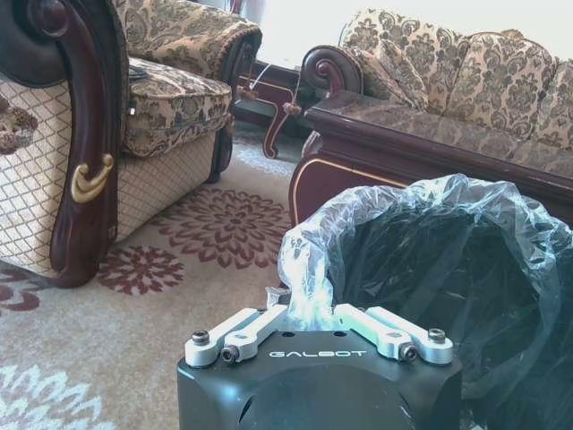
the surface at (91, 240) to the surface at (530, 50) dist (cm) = 246
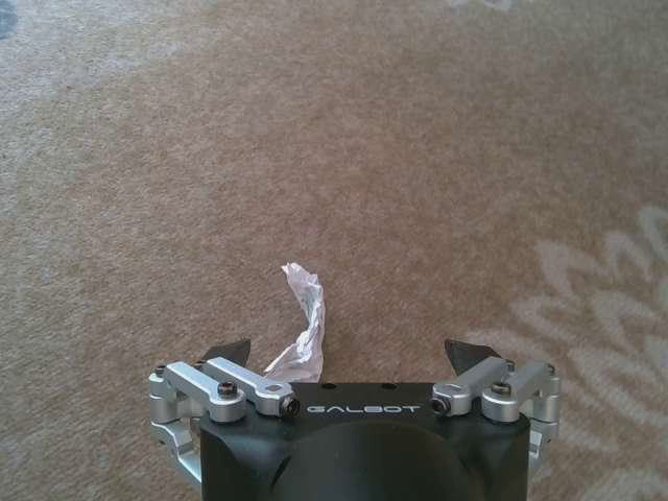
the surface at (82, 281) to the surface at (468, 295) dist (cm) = 23
